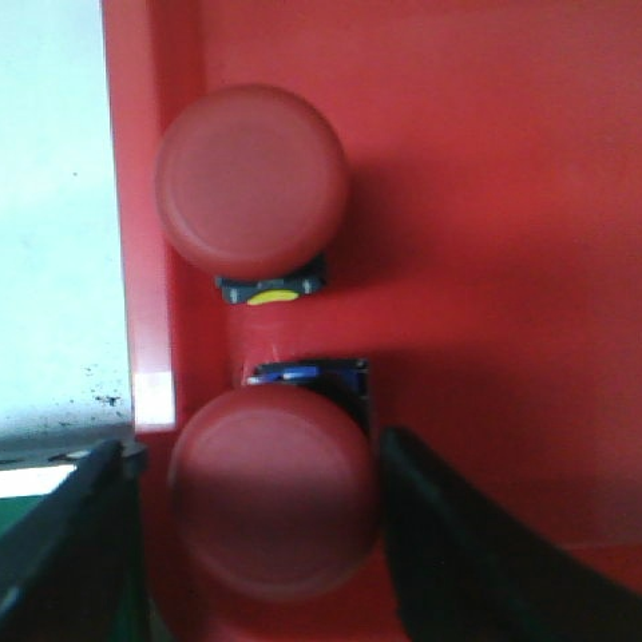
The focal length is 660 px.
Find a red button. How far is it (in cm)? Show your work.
Position in the image: (253, 181)
Opposite edges: (251, 86), (251, 280)
Size in the image = 280 - 86 = 194 px
Real size ≈ 3.8 cm
Distance from the camera = focal length × real size / size in the image = 660 × 3.8 / 194 = 12.9 cm
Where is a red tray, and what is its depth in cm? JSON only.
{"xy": [506, 250], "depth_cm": 19.6}
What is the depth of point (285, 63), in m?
0.205
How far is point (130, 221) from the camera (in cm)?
17.8
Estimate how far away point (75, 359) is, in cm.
20.9
